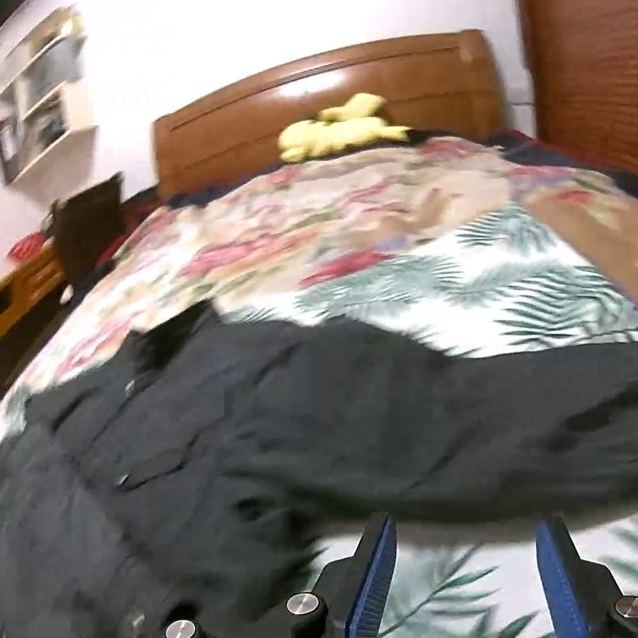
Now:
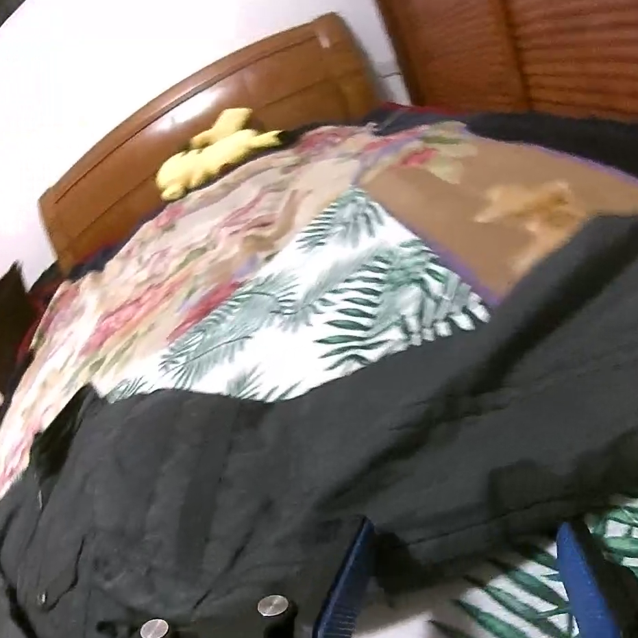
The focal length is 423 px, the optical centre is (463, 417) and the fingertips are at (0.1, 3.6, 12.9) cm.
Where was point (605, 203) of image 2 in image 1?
out of view
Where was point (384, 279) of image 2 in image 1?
[561, 288]
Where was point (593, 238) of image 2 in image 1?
out of view
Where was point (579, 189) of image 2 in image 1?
out of view
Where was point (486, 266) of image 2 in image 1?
out of view
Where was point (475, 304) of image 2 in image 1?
out of view
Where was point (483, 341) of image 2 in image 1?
out of view
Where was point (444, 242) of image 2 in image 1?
[613, 275]
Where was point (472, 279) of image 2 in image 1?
out of view
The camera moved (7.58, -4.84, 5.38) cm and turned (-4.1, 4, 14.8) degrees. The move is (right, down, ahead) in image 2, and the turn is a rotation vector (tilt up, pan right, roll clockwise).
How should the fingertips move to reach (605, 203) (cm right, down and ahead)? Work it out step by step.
In image 1: out of view, so can't triangulate
Depth by eye ≈ 22.6 cm
Right of the camera ≈ 8.7 cm
Down from the camera ≈ -13.3 cm
From the fingertips = (right, down, depth) − fingertips = (8.7, -13.3, 22.6) − (0.1, 3.6, 12.9) = (8.6, -16.9, 9.7) cm
Between the fingers? no
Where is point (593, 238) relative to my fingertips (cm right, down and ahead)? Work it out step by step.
In image 1: out of view, so can't triangulate
Depth by eye ≈ 14.4 cm
Right of the camera ≈ 4.9 cm
Down from the camera ≈ -6.8 cm
From the fingertips = (right, down, depth) − fingertips = (4.9, -6.8, 14.4) − (0.1, 3.6, 12.9) = (4.8, -10.4, 1.5) cm
Between the fingers? no
